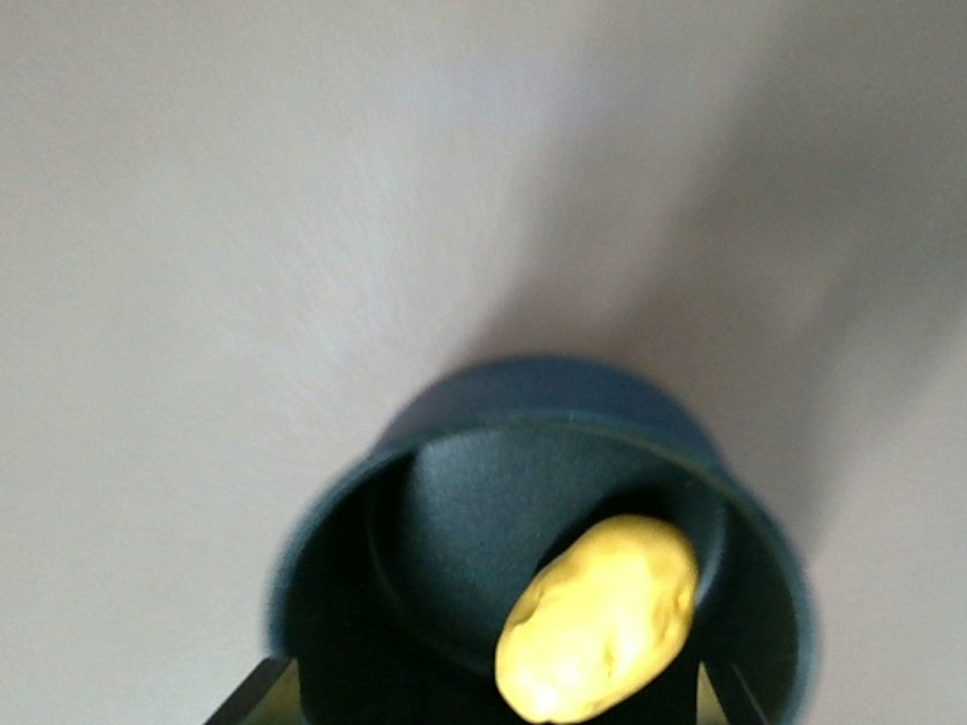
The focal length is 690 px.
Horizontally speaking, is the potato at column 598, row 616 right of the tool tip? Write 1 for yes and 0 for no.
1
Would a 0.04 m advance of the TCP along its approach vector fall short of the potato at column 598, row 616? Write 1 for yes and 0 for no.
1
